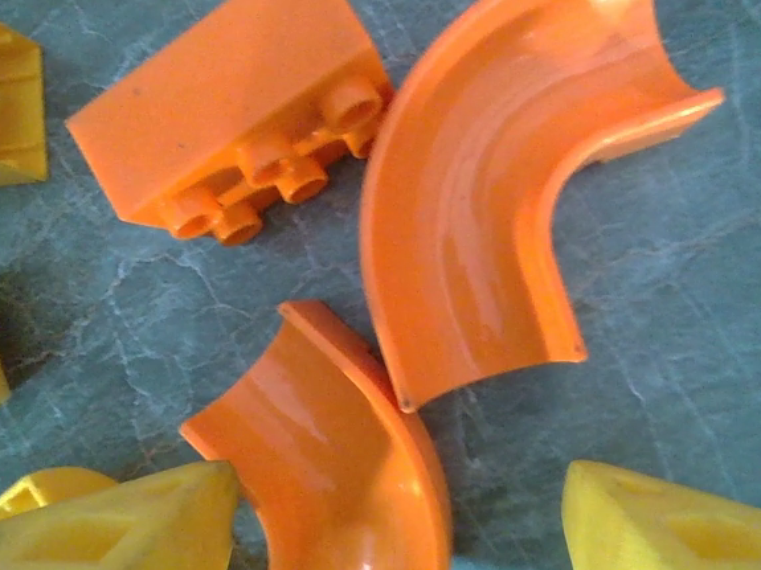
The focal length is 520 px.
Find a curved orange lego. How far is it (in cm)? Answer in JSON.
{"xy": [338, 471], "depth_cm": 9.6}
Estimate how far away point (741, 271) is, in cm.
9.5
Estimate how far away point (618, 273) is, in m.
0.099
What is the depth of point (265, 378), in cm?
10.1
